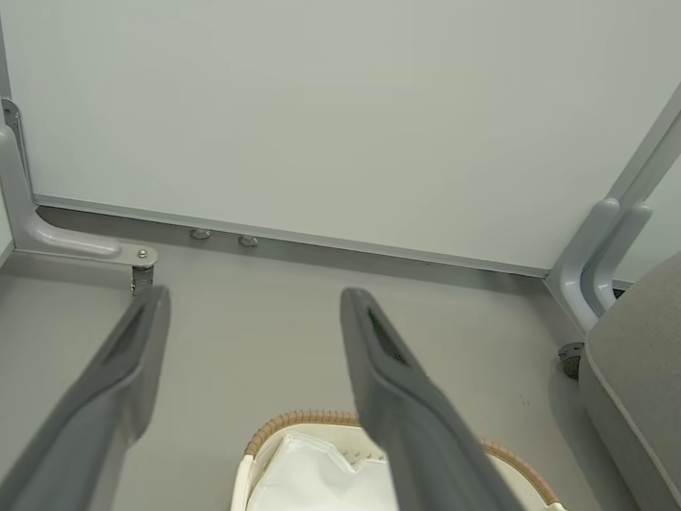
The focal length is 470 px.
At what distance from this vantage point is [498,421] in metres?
0.719

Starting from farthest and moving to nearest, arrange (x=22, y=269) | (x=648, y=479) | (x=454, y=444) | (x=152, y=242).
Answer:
1. (x=152, y=242)
2. (x=22, y=269)
3. (x=648, y=479)
4. (x=454, y=444)

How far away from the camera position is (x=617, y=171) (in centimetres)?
84.7

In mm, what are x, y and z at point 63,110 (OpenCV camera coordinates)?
(-407, -220, 637)

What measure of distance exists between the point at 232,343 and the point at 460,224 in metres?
0.443

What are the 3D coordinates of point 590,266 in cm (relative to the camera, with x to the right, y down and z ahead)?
(44.7, 2.1, 95.2)

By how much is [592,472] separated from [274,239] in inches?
22.80

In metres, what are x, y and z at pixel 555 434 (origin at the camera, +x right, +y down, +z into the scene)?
(0.307, 0.260, 0.733)

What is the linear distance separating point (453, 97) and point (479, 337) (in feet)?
1.300

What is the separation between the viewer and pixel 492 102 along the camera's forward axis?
74.4 cm

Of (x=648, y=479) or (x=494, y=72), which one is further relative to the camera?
(x=494, y=72)

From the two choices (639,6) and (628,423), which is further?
(639,6)

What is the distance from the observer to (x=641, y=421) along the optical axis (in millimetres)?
616

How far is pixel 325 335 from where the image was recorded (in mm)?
758

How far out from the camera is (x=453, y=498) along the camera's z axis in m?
0.065

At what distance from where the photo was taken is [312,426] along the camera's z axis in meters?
0.451

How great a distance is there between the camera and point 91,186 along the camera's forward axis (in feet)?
2.337

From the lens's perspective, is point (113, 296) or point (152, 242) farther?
point (152, 242)

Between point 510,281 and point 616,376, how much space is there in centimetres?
37.8

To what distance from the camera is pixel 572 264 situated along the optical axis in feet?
3.046

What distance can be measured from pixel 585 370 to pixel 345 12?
0.592m

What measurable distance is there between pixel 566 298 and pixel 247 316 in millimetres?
560

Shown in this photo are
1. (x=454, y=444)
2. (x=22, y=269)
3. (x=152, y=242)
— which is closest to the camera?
(x=454, y=444)
